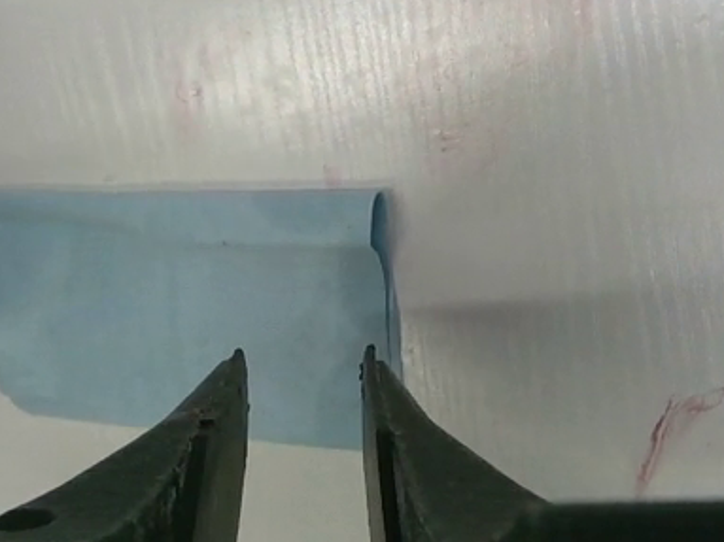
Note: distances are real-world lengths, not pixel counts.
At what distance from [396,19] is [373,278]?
0.057 metres

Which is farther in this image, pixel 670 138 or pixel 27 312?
pixel 27 312

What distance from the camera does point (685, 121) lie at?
142 mm

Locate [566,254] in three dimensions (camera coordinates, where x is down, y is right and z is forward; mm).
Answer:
(-4, 42, 156)

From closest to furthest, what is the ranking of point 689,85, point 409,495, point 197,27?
point 409,495 → point 689,85 → point 197,27

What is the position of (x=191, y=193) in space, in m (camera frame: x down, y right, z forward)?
(-0.020, -0.043, 0.186)

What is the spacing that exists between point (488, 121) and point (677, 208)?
0.134 feet

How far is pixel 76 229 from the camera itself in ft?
0.667

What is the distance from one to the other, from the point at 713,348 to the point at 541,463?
1.79 inches

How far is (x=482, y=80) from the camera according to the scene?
6.04 inches

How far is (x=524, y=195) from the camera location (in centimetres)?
15.6

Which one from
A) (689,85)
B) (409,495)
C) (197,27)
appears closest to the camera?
(409,495)

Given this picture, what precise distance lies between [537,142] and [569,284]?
0.100ft

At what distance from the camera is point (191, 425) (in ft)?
0.347

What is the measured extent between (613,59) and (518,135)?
23 mm

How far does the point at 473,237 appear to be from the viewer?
16.2 centimetres

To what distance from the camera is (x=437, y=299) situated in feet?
0.555

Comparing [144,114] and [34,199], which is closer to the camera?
[144,114]

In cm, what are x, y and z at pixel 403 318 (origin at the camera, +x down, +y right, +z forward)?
(1.1, 1.0, 17.3)

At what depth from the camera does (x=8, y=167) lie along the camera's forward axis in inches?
8.14

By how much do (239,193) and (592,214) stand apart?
0.082 metres

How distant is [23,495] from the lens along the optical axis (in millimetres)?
241
